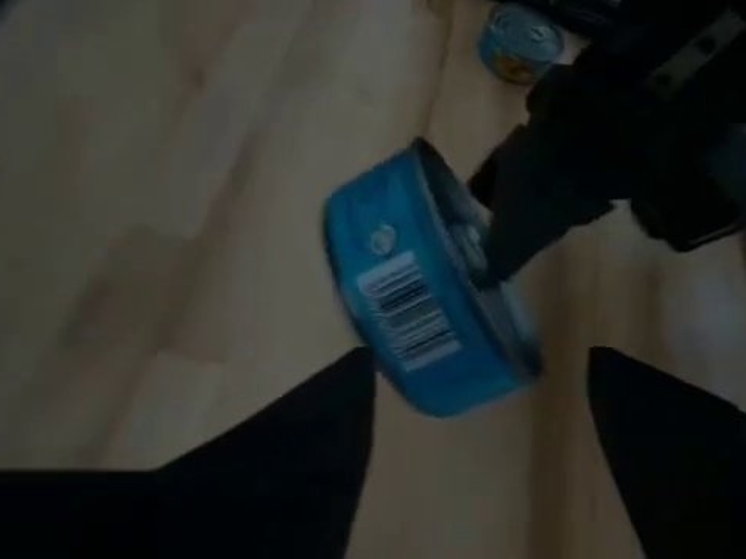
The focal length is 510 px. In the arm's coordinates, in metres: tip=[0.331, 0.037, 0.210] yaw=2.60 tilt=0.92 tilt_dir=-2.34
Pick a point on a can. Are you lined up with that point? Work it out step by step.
Can: pixel (424, 287)
Going straight down, the gripper lands at: (438, 410)
Offset right in the picture: about -0.010 m
Offset up in the picture: about 0.024 m
Picture right, in the arm's axes = (cos(yaw), sin(yaw)) = (cos(2.60), sin(2.60)) = (-0.857, 0.516)
Picture up, in the arm's axes = (-sin(yaw), cos(yaw)) = (-0.516, -0.857)
Move = offset right * picture right + offset up * picture up = -0.010 * (-0.857, 0.516) + 0.024 * (-0.516, -0.857) = (-0.004, -0.026) m
Target = tip + move = (0.331, 0.037) + (-0.004, -0.026) = (0.327, 0.011) m
Distance to move = sqrt((-0.004)^2 + (-0.026)^2) = 0.026 m
Lined up (within 0.02 m)? 0.026 >= 0.02, so no
